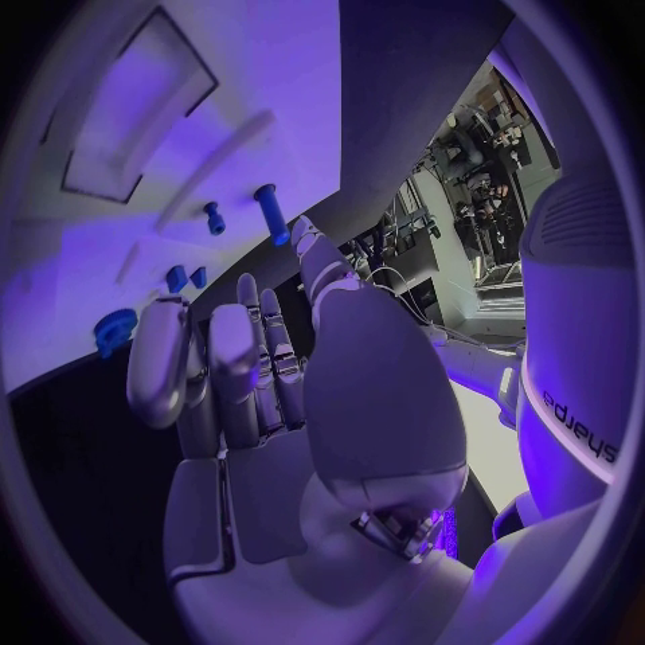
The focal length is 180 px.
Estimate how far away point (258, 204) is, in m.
0.160
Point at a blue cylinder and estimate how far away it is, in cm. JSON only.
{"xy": [268, 200], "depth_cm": 14.0}
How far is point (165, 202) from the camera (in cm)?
8.8
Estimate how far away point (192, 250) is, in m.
0.153
